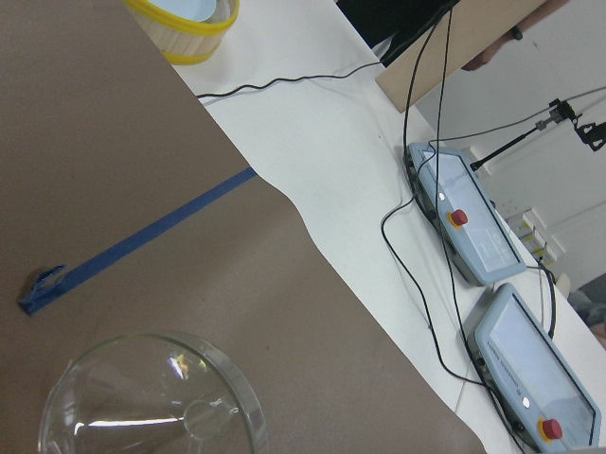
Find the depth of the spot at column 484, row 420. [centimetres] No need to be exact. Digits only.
63

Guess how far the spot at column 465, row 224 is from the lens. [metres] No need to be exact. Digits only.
0.82

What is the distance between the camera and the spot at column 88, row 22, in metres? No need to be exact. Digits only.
0.36

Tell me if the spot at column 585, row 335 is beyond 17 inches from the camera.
yep

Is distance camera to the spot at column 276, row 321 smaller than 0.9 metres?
yep

